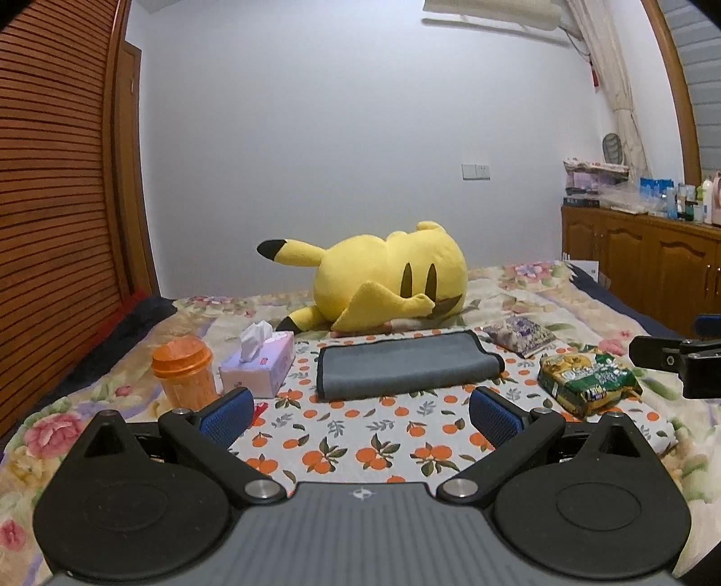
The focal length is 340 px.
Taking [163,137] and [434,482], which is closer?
[434,482]

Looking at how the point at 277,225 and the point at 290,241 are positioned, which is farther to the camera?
the point at 277,225

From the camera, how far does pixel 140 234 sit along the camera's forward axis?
5.374ft

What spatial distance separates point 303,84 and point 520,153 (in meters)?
1.337

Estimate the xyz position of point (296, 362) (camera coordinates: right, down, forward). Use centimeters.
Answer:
(-13.1, 9.8, 64.1)

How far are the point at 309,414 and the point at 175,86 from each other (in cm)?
213.3

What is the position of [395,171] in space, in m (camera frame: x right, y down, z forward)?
(0.176, -0.778, 1.734)

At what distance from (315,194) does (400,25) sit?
120.3 centimetres

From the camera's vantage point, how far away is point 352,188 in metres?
1.756

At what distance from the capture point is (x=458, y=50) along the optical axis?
1497 mm

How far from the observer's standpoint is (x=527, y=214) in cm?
182.1

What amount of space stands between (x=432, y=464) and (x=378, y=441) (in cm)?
7.9

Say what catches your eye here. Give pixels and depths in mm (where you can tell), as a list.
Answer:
- tissue box [259,363]: 510 mm
- orange cup [185,372]: 351 mm
- yellow plush [388,280]
- orange-print cloth [361,446]: 394 mm
- grey towel [406,364]: 570 mm

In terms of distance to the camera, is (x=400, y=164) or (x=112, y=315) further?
(x=400, y=164)

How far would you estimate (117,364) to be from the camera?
596 mm

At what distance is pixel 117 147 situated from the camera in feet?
2.411

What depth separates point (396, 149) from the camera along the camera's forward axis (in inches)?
66.78

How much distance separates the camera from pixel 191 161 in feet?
5.397
